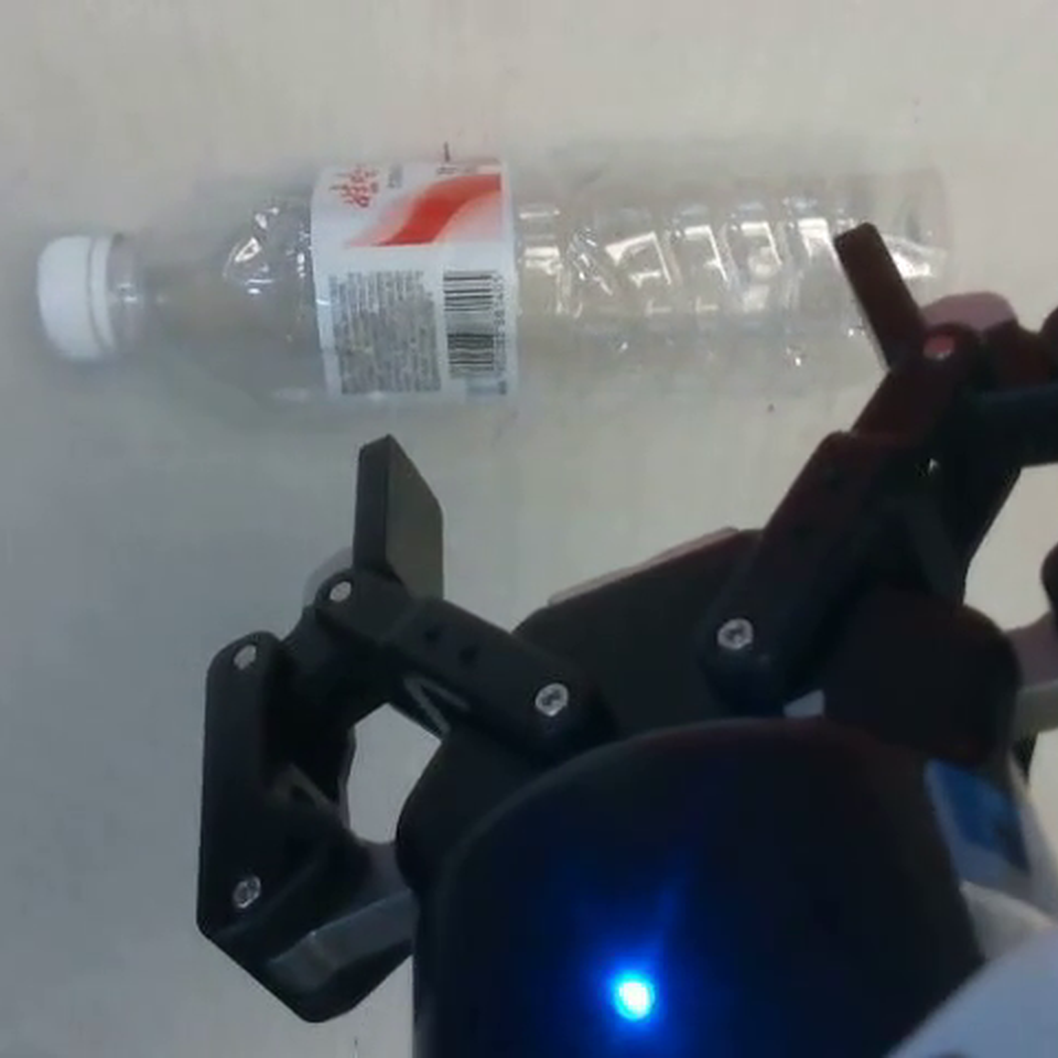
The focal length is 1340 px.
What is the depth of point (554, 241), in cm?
31.7
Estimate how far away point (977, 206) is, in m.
0.375
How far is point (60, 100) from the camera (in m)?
0.356
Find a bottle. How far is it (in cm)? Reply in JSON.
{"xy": [501, 278], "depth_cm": 31.7}
